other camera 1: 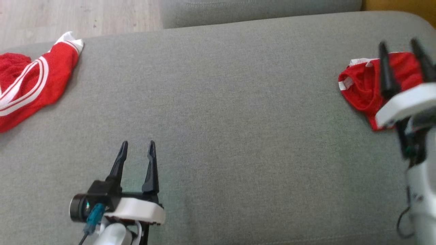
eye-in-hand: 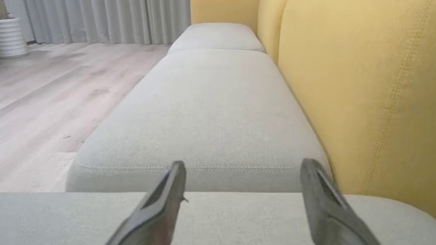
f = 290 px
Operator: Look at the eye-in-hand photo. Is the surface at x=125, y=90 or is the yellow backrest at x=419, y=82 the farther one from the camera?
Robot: the surface at x=125, y=90
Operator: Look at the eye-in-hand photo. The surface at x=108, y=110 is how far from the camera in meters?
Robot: 1.72m
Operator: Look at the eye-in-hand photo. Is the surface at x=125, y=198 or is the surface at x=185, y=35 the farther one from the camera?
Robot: the surface at x=185, y=35
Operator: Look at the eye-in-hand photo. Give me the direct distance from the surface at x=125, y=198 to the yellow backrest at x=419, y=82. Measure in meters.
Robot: 0.48m
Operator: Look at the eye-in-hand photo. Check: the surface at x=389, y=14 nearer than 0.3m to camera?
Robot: no
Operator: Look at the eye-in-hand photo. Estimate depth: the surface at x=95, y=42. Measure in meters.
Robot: 3.72m
